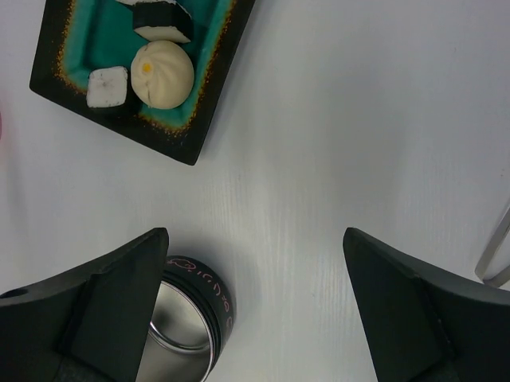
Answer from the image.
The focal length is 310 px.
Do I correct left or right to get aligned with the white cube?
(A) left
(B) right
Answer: A
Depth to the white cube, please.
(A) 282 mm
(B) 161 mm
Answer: A
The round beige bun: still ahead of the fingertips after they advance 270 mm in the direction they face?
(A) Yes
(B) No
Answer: B
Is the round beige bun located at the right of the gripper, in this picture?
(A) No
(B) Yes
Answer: A
